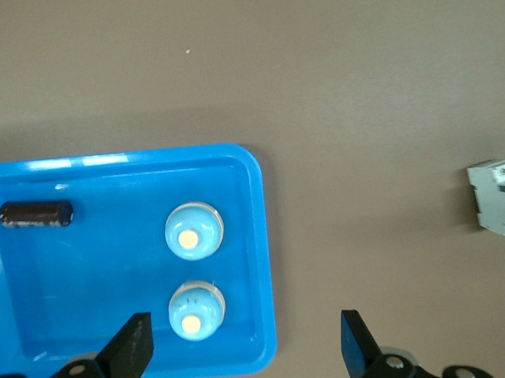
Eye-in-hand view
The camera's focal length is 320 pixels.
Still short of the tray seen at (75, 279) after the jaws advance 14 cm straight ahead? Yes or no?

yes

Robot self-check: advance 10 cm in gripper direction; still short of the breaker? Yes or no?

yes

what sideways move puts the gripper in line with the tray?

Best guess: 21.4 cm left.

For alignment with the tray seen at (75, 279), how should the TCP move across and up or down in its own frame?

The gripper should go 21.4 cm left and 5.8 cm down.

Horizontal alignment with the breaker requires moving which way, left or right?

From what I can see, right.

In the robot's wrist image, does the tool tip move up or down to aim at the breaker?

The gripper should go up.

